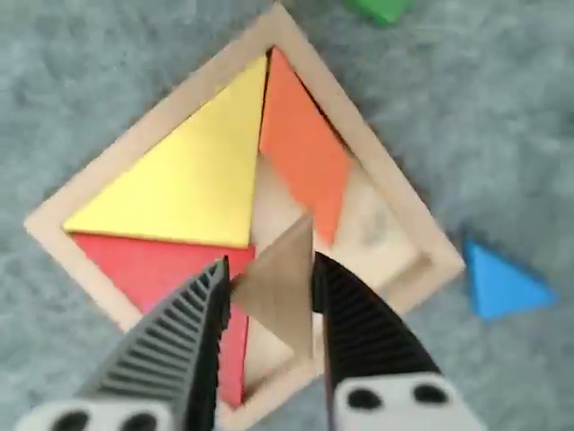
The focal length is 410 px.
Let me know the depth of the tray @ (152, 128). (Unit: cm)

14.0 cm

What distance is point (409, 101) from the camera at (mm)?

150 mm

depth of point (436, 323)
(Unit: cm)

16.8 cm

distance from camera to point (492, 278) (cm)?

15.7 cm

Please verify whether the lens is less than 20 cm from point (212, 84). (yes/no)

yes

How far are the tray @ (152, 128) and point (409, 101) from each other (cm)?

9.3 cm

